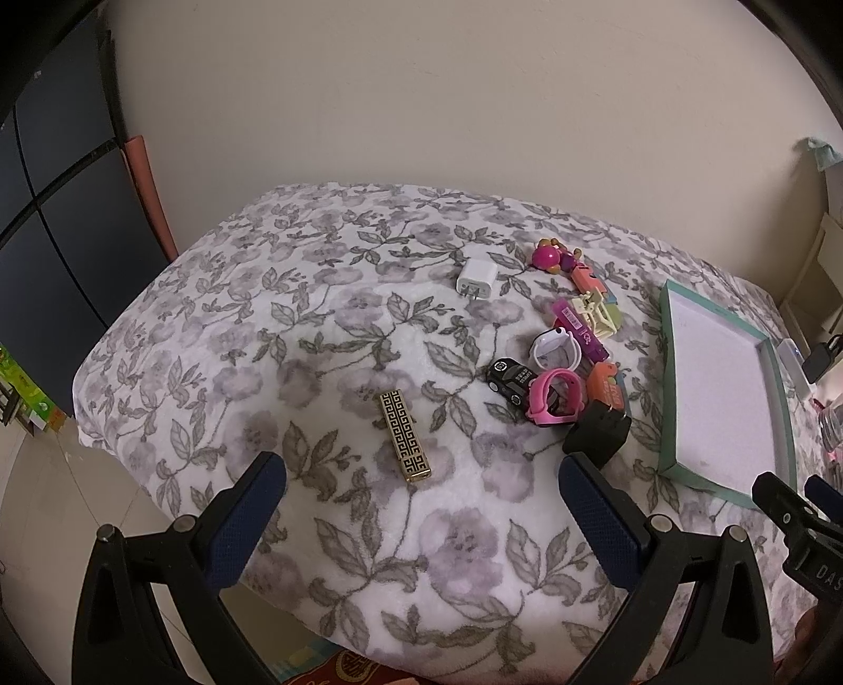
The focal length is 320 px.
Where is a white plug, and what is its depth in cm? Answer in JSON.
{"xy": [475, 281], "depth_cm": 36.4}
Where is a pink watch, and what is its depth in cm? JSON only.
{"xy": [540, 414], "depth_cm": 24.4}
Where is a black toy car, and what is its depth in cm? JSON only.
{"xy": [510, 379], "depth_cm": 27.8}
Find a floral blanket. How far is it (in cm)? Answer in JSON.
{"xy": [320, 301], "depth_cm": 38.9}
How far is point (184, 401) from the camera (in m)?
0.300
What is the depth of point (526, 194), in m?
0.564
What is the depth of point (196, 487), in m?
0.238
